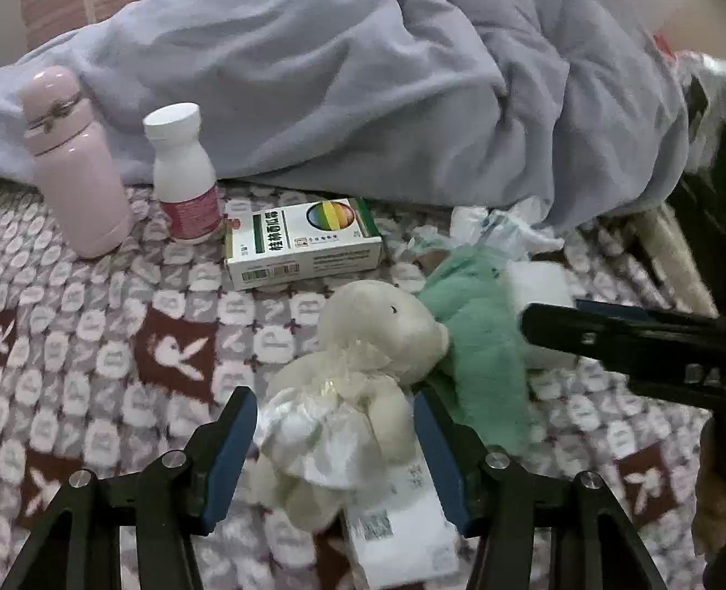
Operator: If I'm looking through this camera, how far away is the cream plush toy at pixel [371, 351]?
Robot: It's about 133 millimeters away.
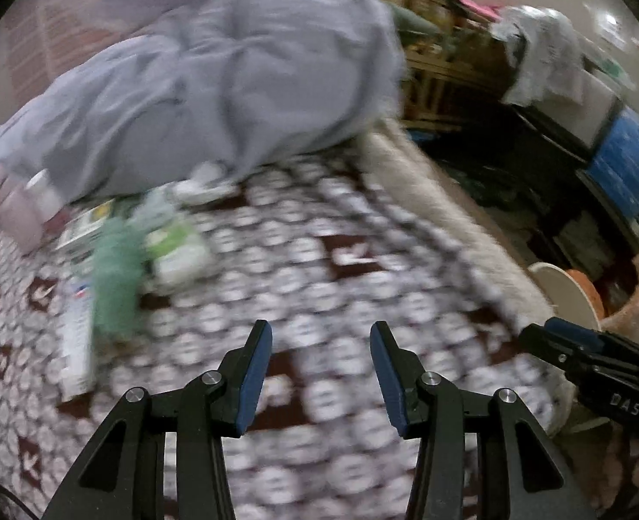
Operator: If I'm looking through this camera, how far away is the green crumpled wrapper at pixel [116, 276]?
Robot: It's about 175 millimeters away.
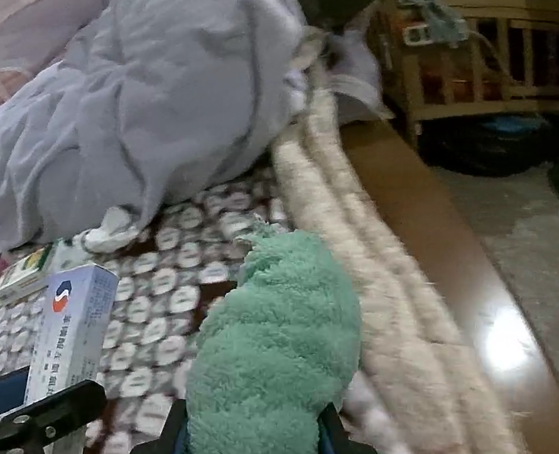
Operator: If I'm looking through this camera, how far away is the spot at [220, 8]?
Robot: It's about 304 millimeters away.
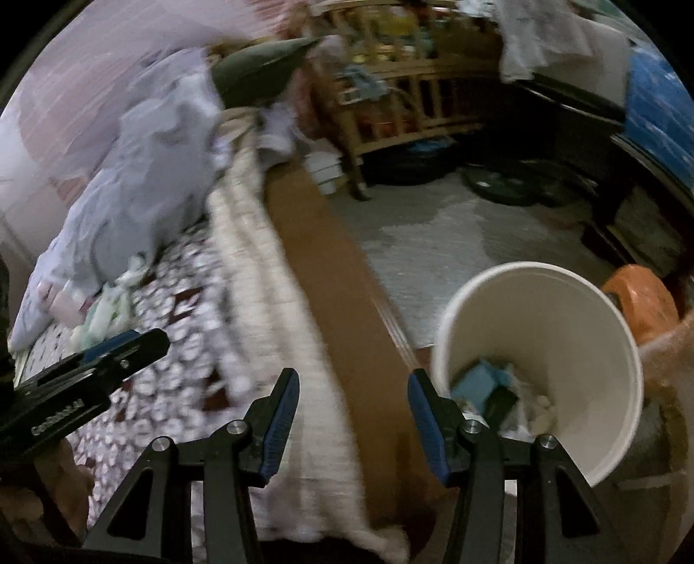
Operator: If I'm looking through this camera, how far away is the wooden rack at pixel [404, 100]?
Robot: It's about 743 millimeters away.
